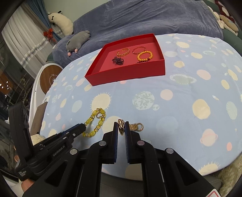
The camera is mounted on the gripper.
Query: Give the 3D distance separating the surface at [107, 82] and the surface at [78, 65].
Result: Looks like 0.349m.
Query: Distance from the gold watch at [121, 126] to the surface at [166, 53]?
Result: Roughly 0.297m.
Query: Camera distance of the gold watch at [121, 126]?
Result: I'd estimate 0.148m.
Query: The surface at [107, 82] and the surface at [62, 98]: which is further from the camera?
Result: The surface at [62, 98], I'd say.
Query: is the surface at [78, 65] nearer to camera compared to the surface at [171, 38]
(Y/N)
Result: N
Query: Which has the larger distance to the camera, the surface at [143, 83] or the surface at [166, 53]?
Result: The surface at [166, 53], by depth.
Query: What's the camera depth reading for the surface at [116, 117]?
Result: It's 0.211m away.
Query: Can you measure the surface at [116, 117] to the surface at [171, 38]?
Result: They're about 0.440m apart.
